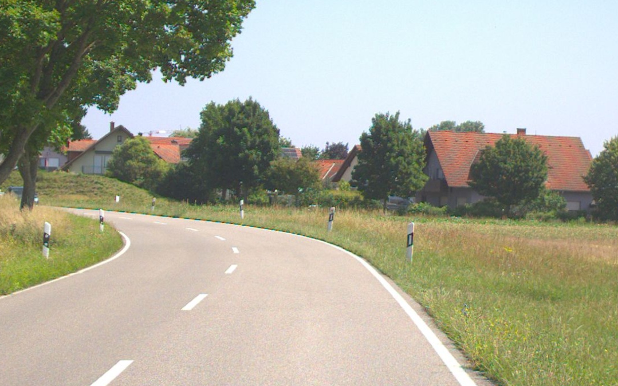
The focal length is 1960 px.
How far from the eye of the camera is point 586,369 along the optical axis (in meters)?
14.9

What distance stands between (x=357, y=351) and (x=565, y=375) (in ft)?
17.8

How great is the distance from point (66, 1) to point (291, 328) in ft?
92.7

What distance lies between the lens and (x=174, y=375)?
1623cm

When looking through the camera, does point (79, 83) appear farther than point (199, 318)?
Yes

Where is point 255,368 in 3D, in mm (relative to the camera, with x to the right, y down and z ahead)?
(-463, 1504, 16928)

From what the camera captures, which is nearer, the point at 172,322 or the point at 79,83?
the point at 172,322

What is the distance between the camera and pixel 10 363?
17.3 m

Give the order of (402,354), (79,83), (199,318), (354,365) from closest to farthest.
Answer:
(354,365)
(402,354)
(199,318)
(79,83)

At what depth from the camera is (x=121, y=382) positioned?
15.6 meters

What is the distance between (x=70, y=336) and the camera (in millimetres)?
20518

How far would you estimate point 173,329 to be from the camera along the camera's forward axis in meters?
21.6

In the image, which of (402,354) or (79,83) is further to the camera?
(79,83)

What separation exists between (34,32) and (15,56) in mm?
945

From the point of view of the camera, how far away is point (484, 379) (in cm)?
1605

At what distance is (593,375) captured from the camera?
47.2 feet

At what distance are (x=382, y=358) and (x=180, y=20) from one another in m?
30.4

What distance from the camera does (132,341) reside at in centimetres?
1979

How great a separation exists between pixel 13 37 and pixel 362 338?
2564cm

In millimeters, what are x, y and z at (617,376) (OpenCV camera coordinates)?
(2250, 1326, 14248)

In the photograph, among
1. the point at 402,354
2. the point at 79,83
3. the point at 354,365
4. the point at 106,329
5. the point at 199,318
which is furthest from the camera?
the point at 79,83

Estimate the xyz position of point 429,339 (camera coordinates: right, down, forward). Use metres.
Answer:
(1.25, 1.52, 20.46)

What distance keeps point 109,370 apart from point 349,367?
81.9 inches
